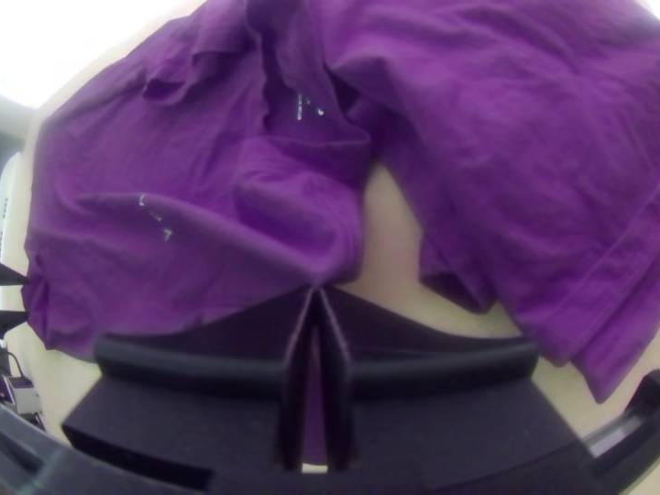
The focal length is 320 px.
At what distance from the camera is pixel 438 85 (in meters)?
0.124

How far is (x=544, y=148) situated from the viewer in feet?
0.364

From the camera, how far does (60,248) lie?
0.274 metres

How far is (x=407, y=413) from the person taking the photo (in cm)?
3.9

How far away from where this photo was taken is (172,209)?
0.700 ft

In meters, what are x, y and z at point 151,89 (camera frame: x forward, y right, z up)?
(0.240, -0.173, 0.148)

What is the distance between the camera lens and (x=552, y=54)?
0.113m

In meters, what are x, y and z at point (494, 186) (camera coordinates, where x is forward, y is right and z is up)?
(0.115, 0.068, 0.023)

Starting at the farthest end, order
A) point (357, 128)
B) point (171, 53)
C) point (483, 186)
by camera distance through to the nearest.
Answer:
point (171, 53), point (357, 128), point (483, 186)

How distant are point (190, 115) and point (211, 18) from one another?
9.3 cm

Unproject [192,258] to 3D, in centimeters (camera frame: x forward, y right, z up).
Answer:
(21.3, -9.9, -1.0)

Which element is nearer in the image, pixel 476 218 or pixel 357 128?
pixel 476 218

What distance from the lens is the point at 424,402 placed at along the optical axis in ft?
0.133

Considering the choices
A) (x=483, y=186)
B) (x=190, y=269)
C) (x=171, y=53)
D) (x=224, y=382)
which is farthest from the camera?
(x=171, y=53)

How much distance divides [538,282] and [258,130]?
0.655 feet

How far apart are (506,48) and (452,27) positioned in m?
0.034

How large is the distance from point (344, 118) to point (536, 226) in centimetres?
12.0

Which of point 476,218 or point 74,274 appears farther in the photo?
point 74,274

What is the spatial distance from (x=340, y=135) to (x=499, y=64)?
0.331 ft

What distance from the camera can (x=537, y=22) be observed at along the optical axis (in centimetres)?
11.3

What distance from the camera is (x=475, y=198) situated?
0.390 ft

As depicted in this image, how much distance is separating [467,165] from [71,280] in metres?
0.383

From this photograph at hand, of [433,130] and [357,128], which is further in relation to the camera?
[357,128]
